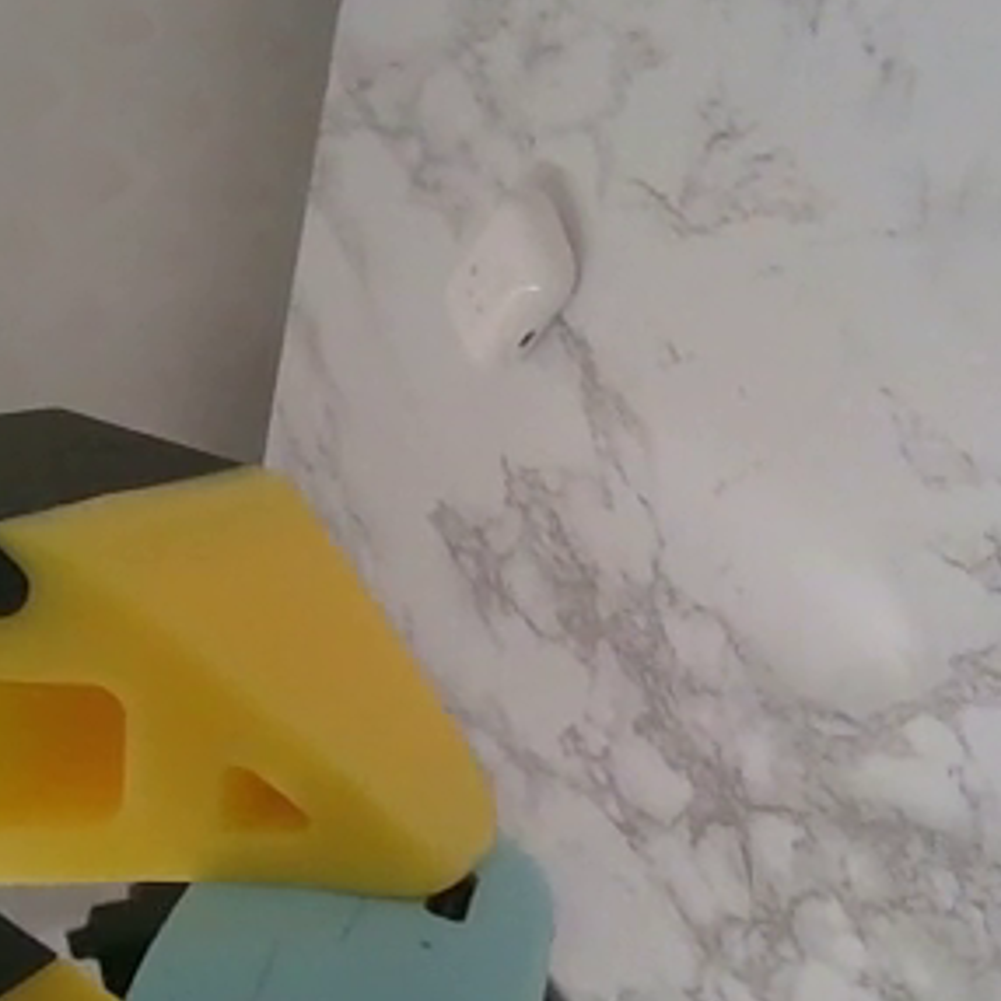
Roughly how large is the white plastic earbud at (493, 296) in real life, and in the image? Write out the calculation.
Physical size ≈ 5.3 cm
Endpoints: (455, 335), (564, 226)
Apparent size = √((564 - 455)² + (335 - 226)²) = 154 px
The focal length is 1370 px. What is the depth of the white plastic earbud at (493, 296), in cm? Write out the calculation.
Depth = focal length · physical size / apparent size = 1370 · 5.3 / 154 = 47.1 cm
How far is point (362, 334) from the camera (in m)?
0.588
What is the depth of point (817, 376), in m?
0.362
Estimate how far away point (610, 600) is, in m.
0.447
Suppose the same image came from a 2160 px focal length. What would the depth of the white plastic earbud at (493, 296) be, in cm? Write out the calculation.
Depth = focal length · physical size / apparent size = 2160 · 5.3 / 154 = 74.3 cm
